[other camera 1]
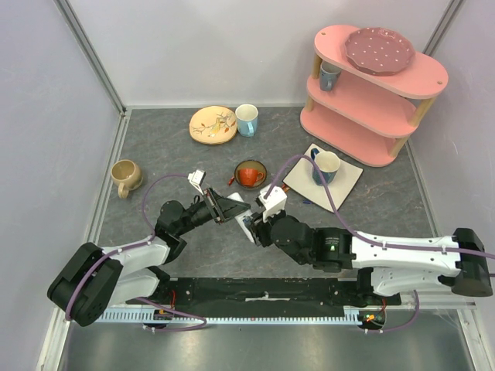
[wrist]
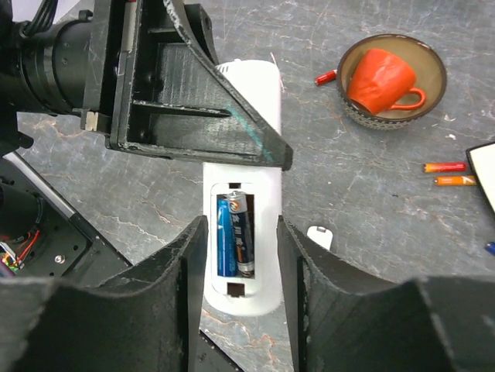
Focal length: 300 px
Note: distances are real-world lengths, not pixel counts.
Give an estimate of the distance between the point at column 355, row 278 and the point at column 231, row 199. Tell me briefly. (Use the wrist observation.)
Straight line: 9.2 cm.

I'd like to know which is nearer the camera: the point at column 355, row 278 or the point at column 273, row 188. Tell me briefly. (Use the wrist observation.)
Looks like the point at column 355, row 278.

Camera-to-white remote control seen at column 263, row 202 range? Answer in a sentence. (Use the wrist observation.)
I'd say 16.1 cm.

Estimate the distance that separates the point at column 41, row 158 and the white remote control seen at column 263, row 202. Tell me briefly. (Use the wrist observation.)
About 39.7 cm.

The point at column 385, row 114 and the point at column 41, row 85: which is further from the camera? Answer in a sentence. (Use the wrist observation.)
It's the point at column 385, row 114.

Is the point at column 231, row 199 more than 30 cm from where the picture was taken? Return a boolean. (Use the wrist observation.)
False

